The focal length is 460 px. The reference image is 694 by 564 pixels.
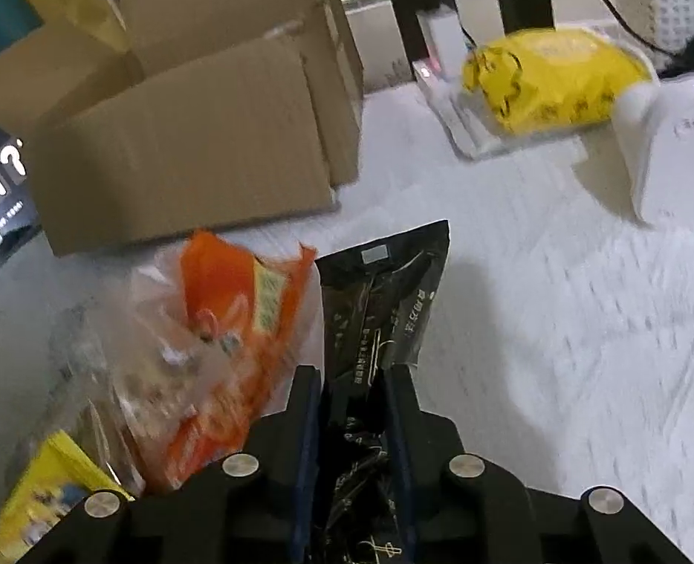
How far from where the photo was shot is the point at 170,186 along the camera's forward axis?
0.299m

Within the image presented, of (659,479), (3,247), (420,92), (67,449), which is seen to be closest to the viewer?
(659,479)

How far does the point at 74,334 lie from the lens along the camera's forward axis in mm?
276

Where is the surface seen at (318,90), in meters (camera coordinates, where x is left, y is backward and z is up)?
(0.018, -0.273, 0.121)

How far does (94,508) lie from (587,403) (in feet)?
0.589

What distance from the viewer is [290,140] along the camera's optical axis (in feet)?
0.900

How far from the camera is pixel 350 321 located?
0.453ft

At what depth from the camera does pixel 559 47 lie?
255 millimetres

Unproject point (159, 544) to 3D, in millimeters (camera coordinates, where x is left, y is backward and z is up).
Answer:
(32, -65, -46)

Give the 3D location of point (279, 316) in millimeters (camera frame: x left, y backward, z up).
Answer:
(31, -206, -16)

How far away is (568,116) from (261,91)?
0.193m

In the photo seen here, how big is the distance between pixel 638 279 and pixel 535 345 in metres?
0.066

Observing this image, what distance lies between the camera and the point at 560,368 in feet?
0.609

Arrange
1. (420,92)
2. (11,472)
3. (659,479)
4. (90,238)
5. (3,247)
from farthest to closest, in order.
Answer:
(3,247) → (420,92) → (90,238) → (11,472) → (659,479)

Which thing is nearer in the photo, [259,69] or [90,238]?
[259,69]

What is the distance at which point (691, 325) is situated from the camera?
0.169 m

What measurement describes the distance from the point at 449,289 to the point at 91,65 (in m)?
0.457

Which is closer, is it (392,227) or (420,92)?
(392,227)

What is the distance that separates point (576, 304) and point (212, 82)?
0.809ft

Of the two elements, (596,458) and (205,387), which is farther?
(205,387)

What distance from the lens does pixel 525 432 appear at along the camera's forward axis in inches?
6.79

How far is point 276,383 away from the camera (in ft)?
0.690

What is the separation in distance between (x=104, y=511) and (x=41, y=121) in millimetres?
407
